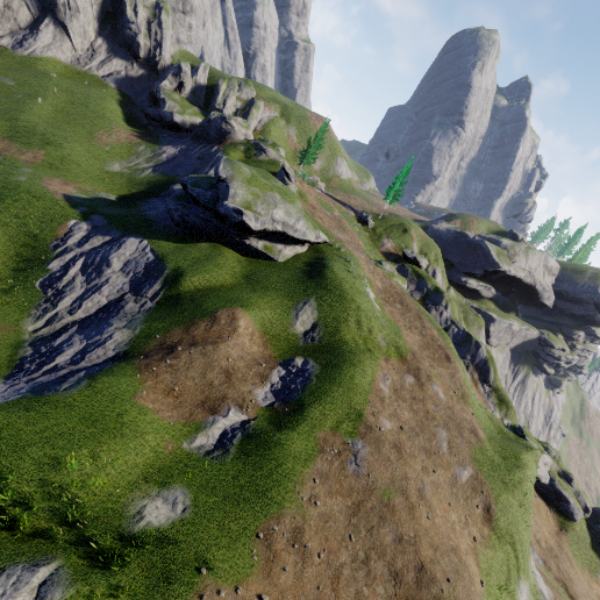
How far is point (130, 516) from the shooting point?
15139mm

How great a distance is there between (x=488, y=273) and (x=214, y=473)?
60961mm

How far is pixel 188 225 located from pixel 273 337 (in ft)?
52.1

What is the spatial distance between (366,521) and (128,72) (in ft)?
245

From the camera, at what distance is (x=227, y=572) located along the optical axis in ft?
46.2

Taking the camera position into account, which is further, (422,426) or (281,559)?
(422,426)

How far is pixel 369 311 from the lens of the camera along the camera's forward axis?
3328 centimetres

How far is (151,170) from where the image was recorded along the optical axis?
51007mm

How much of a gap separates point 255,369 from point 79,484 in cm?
1252

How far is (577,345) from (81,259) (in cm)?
8955

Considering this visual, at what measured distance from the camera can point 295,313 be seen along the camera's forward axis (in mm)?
31251

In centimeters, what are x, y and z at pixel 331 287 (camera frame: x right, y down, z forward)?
(284, -100, 3309)

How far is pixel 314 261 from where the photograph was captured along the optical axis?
122ft

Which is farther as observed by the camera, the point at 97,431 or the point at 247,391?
the point at 247,391

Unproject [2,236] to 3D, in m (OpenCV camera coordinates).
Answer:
(-26.19, -5.50, 33.22)

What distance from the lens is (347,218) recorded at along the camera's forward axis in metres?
56.9

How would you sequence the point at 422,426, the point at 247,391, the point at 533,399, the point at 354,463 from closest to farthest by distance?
the point at 354,463, the point at 247,391, the point at 422,426, the point at 533,399

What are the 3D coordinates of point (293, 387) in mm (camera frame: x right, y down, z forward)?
(-427, 6009, 24943)

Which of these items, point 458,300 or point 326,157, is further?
point 326,157

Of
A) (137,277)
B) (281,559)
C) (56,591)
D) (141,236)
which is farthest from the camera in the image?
(141,236)

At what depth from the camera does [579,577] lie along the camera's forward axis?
3210 cm

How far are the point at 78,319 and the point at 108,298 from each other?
2.75m

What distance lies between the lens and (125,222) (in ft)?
121
